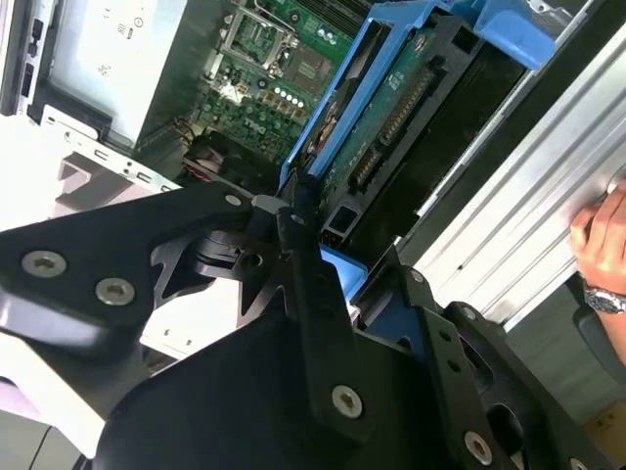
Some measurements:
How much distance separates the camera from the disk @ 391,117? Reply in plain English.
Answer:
It's 11.9 cm away.
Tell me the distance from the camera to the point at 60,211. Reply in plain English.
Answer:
Looks like 37.6 cm.
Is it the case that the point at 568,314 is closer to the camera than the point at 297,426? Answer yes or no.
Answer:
No
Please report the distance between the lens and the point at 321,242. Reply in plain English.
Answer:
About 13.3 cm from the camera.
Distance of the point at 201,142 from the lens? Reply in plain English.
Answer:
37.4 cm from the camera.
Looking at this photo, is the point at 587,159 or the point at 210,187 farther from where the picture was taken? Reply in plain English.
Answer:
The point at 587,159 is the more distant one.
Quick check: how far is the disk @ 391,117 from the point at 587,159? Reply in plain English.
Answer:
Around 46.1 cm.
